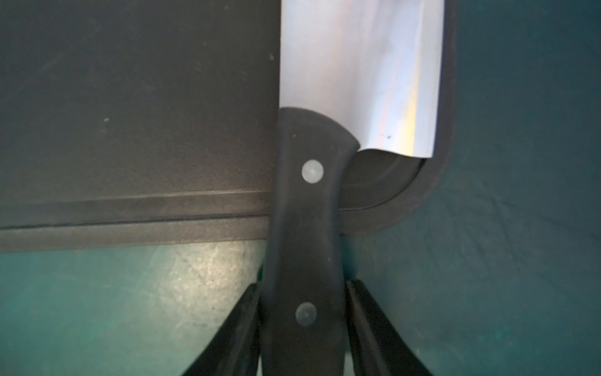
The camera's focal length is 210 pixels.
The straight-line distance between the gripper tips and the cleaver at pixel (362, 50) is 4.1 in.
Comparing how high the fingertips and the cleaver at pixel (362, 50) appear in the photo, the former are lower.
